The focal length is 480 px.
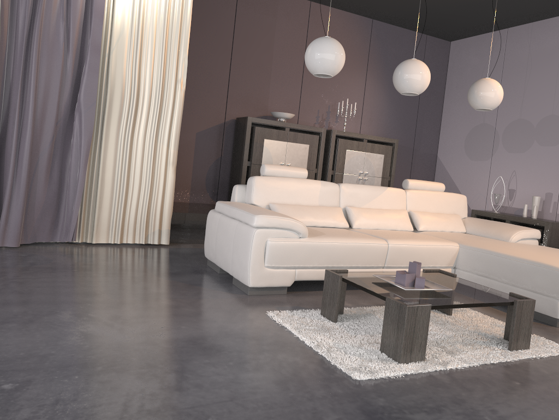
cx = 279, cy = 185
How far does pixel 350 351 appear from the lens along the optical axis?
2.31 m

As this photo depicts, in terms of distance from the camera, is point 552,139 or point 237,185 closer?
point 237,185

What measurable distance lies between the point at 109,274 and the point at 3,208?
1.13 m

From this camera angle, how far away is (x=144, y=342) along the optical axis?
217 centimetres

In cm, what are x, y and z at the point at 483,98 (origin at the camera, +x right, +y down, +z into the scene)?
(182, -78, 432)

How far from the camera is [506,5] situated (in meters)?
5.68

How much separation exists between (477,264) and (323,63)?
1921 millimetres

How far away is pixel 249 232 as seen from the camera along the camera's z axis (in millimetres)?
3113

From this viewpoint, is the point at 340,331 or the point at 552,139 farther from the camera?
the point at 552,139

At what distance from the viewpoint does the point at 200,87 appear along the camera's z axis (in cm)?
569

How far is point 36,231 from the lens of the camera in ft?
12.9

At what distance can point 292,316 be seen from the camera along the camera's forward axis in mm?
2751

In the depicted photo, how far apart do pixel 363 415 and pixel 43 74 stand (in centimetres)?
340

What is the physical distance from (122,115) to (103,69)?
0.40 m

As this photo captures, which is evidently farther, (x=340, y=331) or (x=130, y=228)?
(x=130, y=228)

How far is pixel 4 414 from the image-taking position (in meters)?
1.49

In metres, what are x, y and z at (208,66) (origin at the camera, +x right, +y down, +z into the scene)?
(-0.84, -1.41, 5.71)

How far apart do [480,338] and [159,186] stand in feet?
9.58

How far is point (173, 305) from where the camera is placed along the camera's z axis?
2.74 m

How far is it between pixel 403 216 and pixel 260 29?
3.07 metres

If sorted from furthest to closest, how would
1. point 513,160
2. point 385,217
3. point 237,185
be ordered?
point 513,160 → point 385,217 → point 237,185

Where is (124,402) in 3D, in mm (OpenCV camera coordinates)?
(-526, 734, 1644)

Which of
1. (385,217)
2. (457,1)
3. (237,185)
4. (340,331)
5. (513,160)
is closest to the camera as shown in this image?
(340,331)
